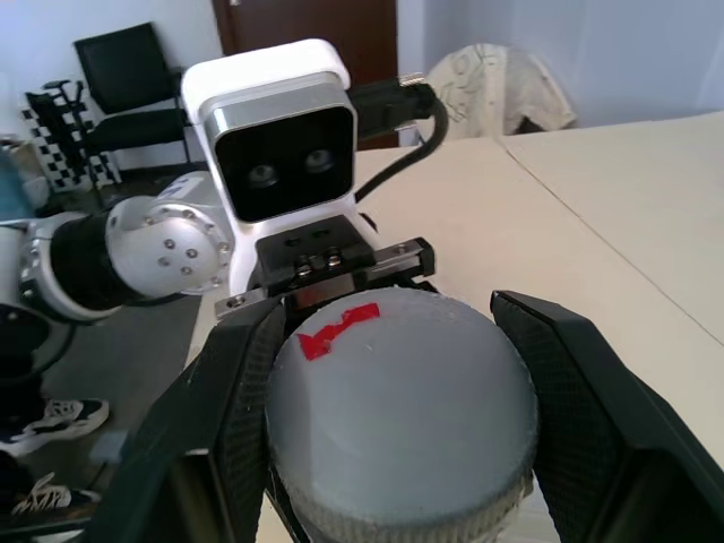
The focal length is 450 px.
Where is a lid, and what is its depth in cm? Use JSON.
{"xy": [398, 424], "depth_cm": 7.2}
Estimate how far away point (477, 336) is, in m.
0.084
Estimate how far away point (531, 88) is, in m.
1.151
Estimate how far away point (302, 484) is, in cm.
6.9
